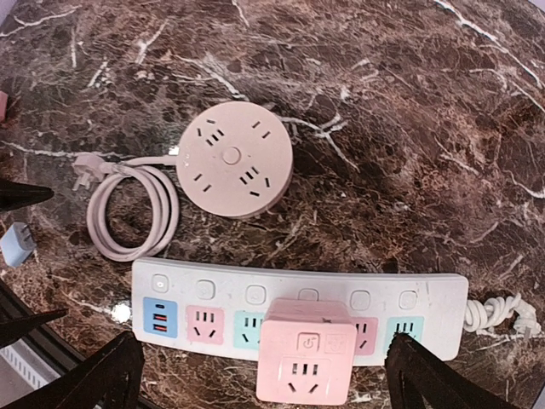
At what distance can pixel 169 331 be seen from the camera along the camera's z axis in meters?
0.230

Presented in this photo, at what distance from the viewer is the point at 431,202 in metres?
0.245

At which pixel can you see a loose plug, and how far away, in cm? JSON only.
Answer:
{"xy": [83, 164], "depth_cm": 24.9}

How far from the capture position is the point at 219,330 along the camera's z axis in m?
0.226

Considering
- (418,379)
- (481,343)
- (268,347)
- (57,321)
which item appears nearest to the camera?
(418,379)

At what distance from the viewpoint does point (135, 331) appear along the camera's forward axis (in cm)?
23.4

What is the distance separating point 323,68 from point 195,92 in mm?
132

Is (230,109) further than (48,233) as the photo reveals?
No

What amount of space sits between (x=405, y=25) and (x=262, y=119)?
0.210 m

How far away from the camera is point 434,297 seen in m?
0.208

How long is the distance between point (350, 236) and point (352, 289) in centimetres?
5.1

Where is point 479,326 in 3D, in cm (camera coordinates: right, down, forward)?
(19.6, 11.1, 20.1)

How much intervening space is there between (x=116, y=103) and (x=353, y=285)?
1.014ft

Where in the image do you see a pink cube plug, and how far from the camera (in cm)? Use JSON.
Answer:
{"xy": [305, 362], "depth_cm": 16.0}

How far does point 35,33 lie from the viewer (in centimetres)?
33.3

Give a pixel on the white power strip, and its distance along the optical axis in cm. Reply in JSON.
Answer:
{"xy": [281, 294], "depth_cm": 22.3}

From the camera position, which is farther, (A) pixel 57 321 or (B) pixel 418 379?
(A) pixel 57 321

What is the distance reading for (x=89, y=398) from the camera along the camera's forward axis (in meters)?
0.058

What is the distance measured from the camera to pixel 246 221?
0.860 ft

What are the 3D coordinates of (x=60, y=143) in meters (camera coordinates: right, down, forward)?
(-0.255, -0.077, 0.297)
